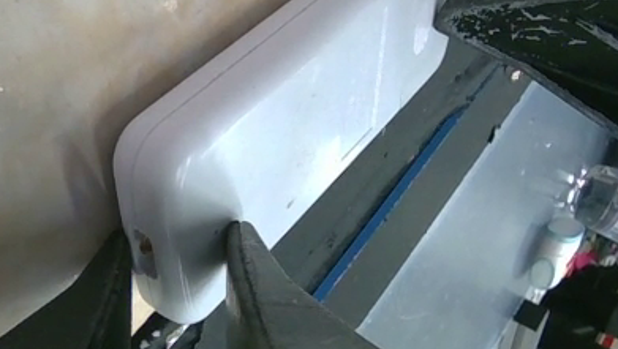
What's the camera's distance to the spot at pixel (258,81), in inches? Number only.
5.5
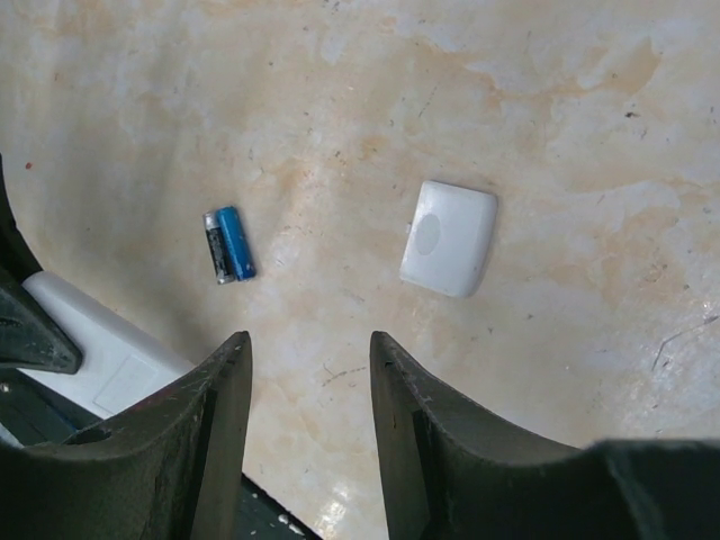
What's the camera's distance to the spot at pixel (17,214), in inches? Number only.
14.2
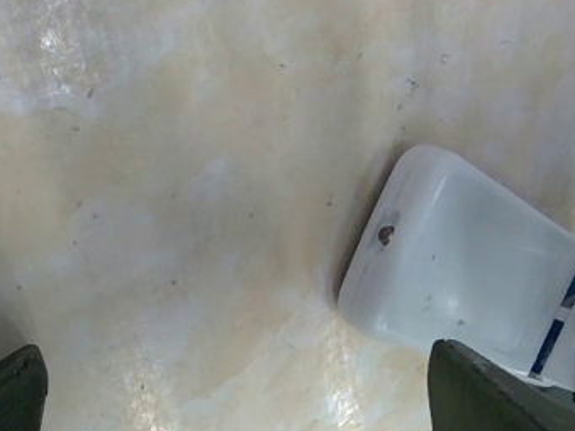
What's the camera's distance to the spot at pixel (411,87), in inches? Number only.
7.9
